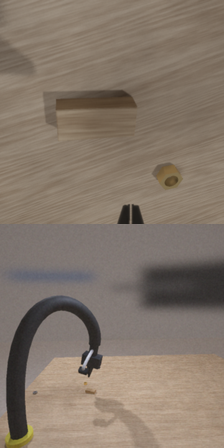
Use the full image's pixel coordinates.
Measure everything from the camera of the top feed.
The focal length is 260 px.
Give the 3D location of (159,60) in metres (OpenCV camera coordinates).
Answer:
(0.033, -0.036, 0.180)

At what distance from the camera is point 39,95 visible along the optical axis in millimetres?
179

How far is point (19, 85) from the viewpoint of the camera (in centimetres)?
17.3

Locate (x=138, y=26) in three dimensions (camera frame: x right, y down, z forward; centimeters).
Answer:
(1.7, -5.4, 16.6)

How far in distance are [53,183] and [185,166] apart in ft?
0.386

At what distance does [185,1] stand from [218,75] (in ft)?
0.206

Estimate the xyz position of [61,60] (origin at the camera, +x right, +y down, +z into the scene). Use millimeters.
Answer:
(-32, -33, 169)

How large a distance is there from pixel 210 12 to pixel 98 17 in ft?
0.240

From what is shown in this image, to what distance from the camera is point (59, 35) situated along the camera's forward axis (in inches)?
6.35

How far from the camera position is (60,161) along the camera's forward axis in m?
0.210

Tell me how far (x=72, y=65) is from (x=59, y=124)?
0.039 metres

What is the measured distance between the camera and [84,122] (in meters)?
0.176

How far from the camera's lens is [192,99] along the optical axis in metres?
0.200

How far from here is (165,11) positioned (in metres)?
0.163

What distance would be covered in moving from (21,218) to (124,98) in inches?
5.61

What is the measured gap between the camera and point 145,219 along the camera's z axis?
267mm

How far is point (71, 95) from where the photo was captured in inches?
7.20
